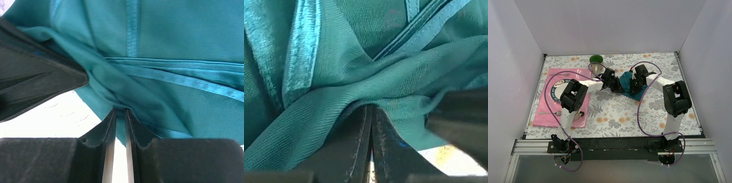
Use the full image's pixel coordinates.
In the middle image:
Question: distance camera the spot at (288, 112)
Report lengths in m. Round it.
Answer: The depth is 0.11 m.

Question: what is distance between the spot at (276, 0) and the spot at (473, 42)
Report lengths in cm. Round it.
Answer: Approximately 11 cm.

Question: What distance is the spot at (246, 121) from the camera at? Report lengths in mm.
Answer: It's 111 mm away.

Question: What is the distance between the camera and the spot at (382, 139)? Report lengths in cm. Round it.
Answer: It's 10 cm away.

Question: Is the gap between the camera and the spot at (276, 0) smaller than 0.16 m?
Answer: Yes

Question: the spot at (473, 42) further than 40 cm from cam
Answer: No

